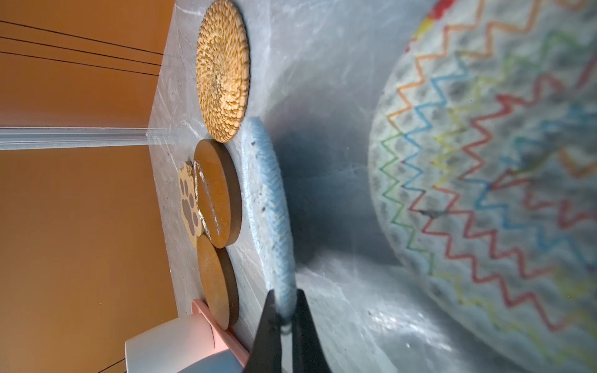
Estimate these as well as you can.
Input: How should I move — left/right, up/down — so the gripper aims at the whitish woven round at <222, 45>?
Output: 5.2cm left, 10.2cm up
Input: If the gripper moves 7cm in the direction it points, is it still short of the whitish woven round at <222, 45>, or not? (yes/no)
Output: yes
